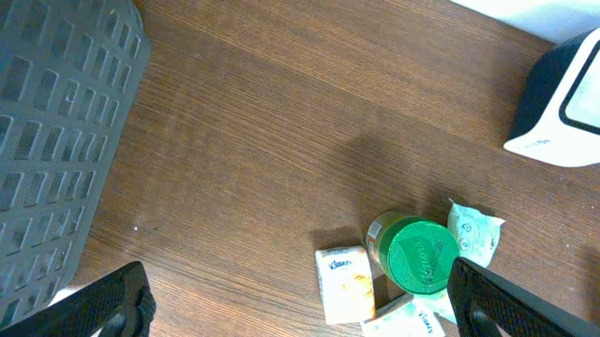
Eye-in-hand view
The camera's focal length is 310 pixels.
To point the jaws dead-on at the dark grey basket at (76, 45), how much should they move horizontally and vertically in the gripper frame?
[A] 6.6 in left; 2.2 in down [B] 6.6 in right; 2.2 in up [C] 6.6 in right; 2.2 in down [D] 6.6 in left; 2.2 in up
D
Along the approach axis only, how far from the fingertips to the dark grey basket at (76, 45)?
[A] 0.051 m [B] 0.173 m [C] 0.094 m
B
